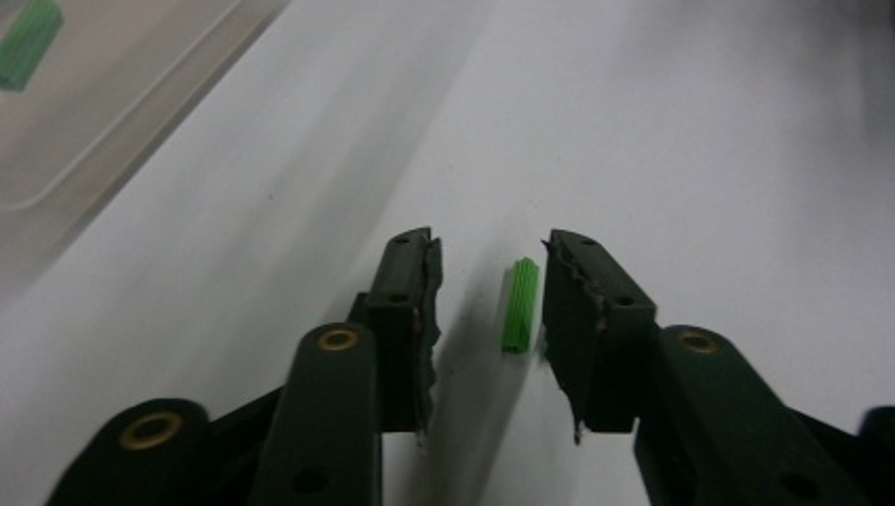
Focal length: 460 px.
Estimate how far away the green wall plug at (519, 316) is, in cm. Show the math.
Real size ≈ 2.7 cm
Endpoints: (513, 353), (529, 257)
Apparent size = √((529 - 513)² + (353 - 257)²) = 97 px
Distance = focal length × real size / apparent size = 460 × 2.7 / 97 = 12.8 cm
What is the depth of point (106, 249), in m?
0.113
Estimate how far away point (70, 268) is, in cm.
11.0
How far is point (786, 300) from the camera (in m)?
0.135
